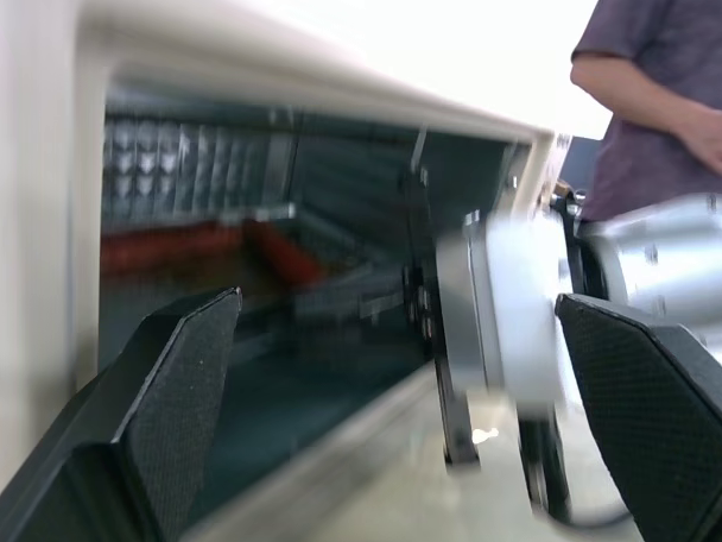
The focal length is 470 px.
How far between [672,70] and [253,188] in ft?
2.704

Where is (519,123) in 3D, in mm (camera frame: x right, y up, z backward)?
(85, 80, -251)

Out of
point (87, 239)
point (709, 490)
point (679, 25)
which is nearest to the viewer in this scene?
point (709, 490)

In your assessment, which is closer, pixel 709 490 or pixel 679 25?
pixel 709 490

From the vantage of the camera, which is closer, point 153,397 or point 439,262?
point 153,397

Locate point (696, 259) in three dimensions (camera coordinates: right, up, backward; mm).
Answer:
(123, 4, -168)

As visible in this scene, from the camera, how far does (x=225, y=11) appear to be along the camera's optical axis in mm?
88

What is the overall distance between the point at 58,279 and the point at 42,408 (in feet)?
0.084

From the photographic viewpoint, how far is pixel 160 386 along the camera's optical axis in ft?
0.213

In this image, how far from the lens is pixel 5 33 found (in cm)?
7.1

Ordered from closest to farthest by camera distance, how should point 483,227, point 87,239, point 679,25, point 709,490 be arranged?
point 709,490, point 87,239, point 483,227, point 679,25

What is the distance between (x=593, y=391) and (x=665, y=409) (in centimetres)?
2.0

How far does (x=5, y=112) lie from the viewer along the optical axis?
7.4 cm

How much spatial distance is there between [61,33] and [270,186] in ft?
1.222

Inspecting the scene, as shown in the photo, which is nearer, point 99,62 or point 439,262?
point 99,62

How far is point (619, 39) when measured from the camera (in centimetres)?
81.5

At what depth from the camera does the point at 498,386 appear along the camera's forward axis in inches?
5.04

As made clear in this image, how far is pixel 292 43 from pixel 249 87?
0.014m

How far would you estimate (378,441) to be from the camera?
22.7 cm

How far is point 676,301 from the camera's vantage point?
165mm

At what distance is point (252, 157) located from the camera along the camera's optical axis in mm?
421

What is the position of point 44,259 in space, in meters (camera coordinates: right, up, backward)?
(-0.055, 0.002, -0.082)

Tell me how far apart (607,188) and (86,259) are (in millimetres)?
978
